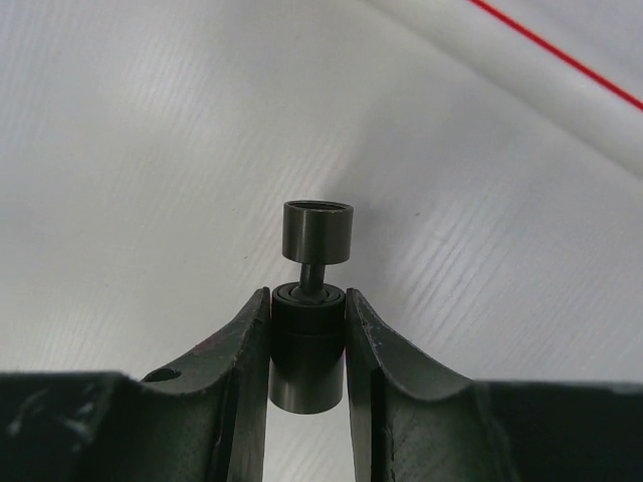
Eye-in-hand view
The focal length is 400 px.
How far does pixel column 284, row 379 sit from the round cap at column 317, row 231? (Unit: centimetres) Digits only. 5.2
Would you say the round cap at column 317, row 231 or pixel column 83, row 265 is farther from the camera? pixel column 83, row 265
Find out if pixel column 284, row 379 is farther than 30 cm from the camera No
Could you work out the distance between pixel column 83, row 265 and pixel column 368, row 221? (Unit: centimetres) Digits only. 14.3
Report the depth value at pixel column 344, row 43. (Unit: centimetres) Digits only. 15.8
